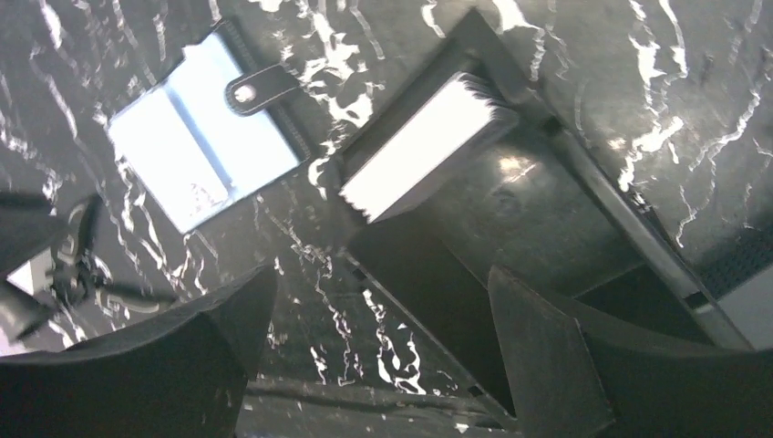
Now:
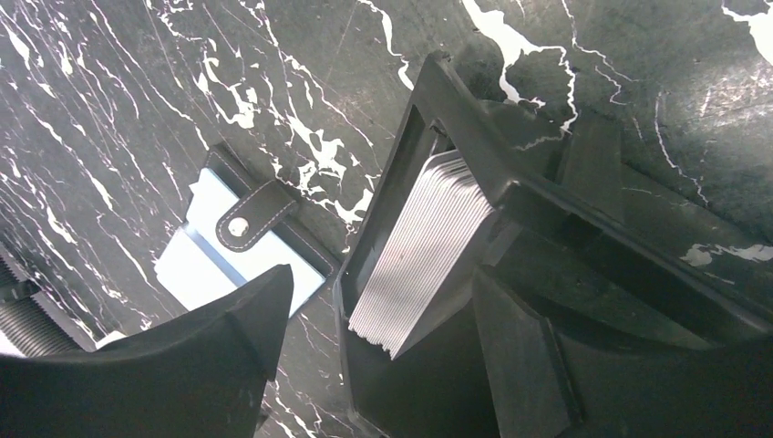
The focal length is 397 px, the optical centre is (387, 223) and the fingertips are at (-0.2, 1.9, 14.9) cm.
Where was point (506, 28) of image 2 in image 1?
[511, 4]
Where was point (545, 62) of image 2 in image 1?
[527, 36]
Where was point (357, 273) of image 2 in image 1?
[352, 154]
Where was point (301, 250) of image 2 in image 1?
[286, 133]
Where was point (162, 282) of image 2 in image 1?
[113, 137]
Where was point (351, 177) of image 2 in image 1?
[354, 81]
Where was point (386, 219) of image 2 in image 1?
[399, 113]
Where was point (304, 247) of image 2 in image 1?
[290, 132]
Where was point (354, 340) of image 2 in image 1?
[341, 204]
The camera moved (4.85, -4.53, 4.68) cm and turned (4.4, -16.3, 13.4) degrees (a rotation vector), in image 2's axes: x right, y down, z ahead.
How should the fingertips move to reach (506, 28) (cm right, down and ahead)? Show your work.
In image 1: (511, 4)
Lens distortion: small
Without the rotation = (511, 4) rotated by (-4.4, 16.3, -13.4) degrees = (582, -19)
Shift in x = 582 − 506 = 76 px
Pixels from centre = 582 − 387 = 195 px
Depth = (focal length × move right − pixels from centre × move ahead) ÷ shift = (397 × 4.85 − 195 × 4.68) ÷ 76 = (1925.45 − 912.6) ÷ 76 = 1012.85 ÷ 76 = 13.3 cm
Right of the camera = (x − centre x) × depth ÷ focal length = (506 − 387) × 13.3 ÷ 397 = 4.0 cm
Down from the camera = (y − centre y) × depth ÷ focal length = (28 − 223) × 13.3 ÷ 397 = -6.5 cm
From the fingertips = (right, down, depth) − fingertips = (4.0, -6.5, 13.3) − (-0.2, 1.9, 14.9) = (4.2, -8.4, -1.6) cm
Would closing now pinch that exact spot? no
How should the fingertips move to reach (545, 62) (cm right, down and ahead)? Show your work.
In image 1: (527, 36)
Lens distortion: small
Without the rotation = (527, 36) rotated by (-4.4, 16.3, -13.4) degrees = (610, 6)
Shift in x = 610 − 545 = 65 px
Pixels from centre = 610 − 387 = 223 px
Depth = (focal length × move right − pixels from centre × move ahead) ÷ shift = (397 × 4.85 − 223 × 4.68) ÷ 65 = (1925.45 − 1043.64) ÷ 65 = 881.81 ÷ 65 = 13.6 cm
Right of the camera = (x − centre x) × depth ÷ focal length = (545 − 387) × 13.6 ÷ 397 = 5.4 cm
Down from the camera = (y − centre y) × depth ÷ focal length = (62 − 223) × 13.6 ÷ 397 = -5.5 cm
From the fingertips = (right, down, depth) − fingertips = (5.4, -5.5, 13.6) − (-0.2, 1.9, 14.9) = (5.6, -7.4, -1.3) cm
Would closing now pinch that exact spot? no
